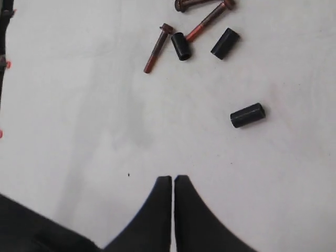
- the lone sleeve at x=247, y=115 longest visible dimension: 3.6 cm
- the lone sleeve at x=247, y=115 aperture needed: 1.7 cm
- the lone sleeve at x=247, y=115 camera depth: 27.9 cm
